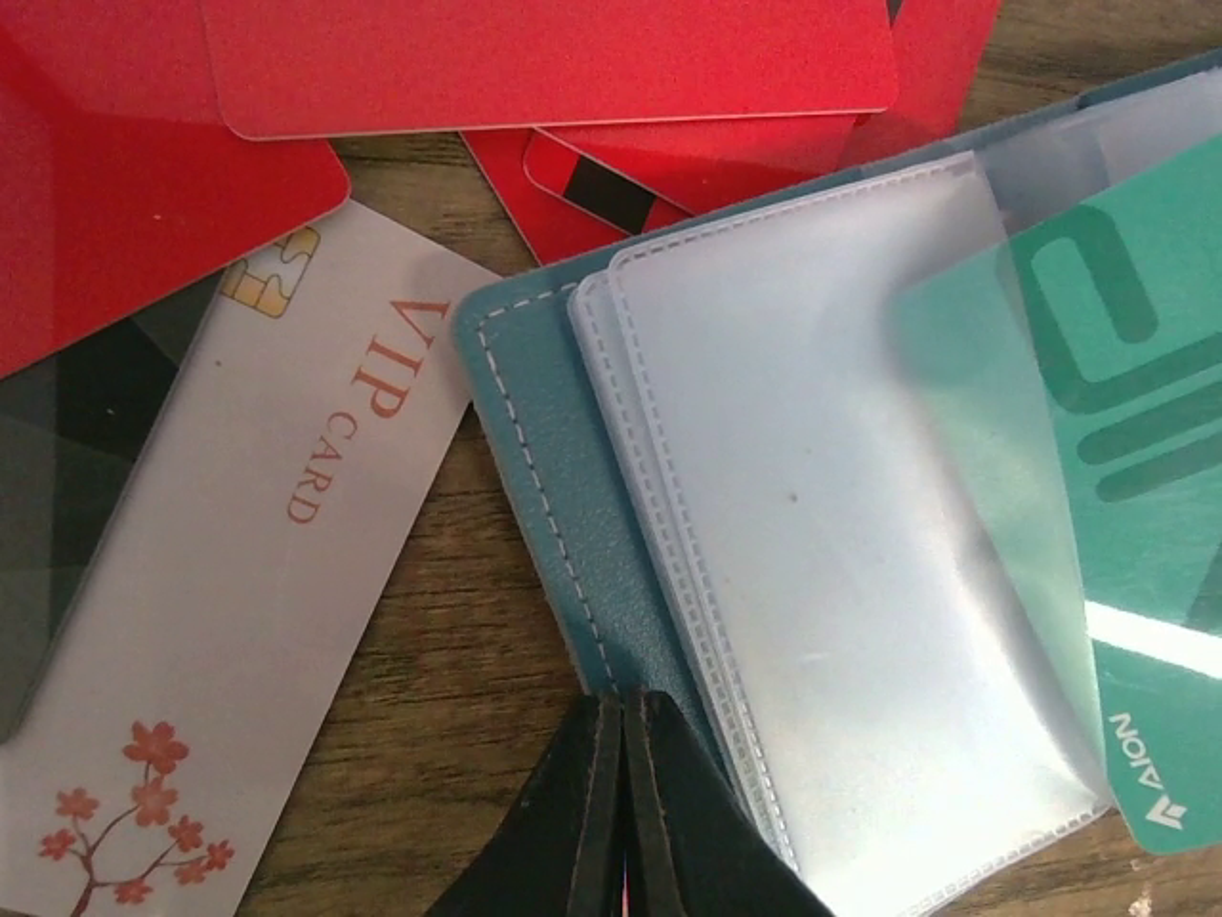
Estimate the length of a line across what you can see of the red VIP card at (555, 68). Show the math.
Actual span: about 8.6 cm
Opposite edges: (214, 68), (894, 68)
Apparent span = 894 - 214 = 680 px
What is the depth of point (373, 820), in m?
0.09
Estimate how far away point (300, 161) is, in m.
0.08
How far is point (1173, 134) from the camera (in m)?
0.10
